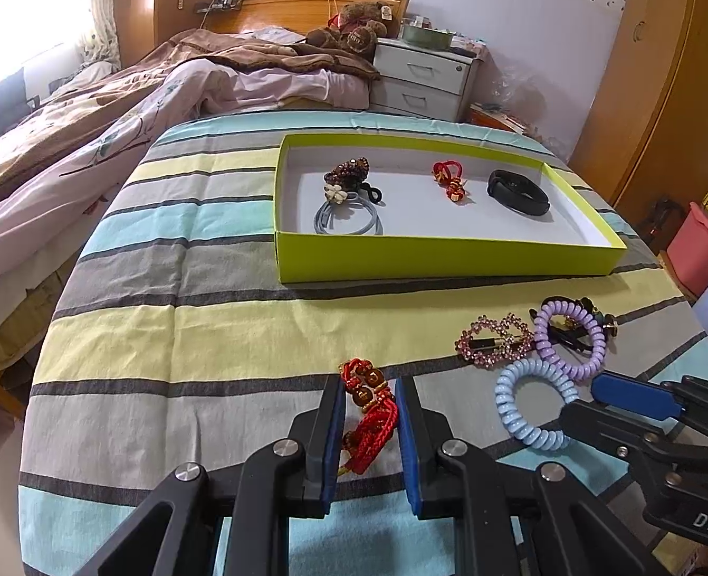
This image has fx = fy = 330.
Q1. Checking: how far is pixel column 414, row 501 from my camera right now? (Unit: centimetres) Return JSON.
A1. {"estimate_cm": 6.5}

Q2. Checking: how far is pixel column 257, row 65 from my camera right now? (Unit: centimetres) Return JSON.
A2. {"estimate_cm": 79.5}

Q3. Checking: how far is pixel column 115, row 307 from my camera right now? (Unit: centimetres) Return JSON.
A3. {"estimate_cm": 14.6}

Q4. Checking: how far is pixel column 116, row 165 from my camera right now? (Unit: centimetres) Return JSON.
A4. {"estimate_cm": 43.8}

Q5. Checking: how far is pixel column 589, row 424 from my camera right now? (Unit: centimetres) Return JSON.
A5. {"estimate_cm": 10.5}

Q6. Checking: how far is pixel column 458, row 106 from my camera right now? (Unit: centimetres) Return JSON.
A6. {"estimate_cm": 111.8}

